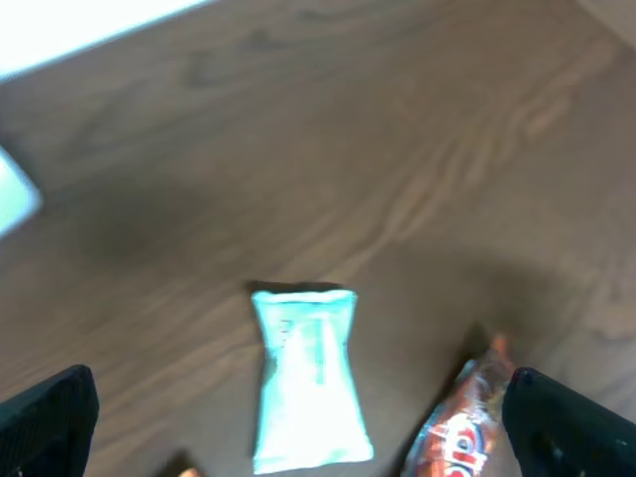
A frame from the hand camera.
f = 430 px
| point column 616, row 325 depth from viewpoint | 428 millimetres |
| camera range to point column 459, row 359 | 379 millimetres |
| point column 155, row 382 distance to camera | 316 millimetres |
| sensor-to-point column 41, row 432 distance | 75 millimetres |
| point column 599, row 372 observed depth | 403 millimetres |
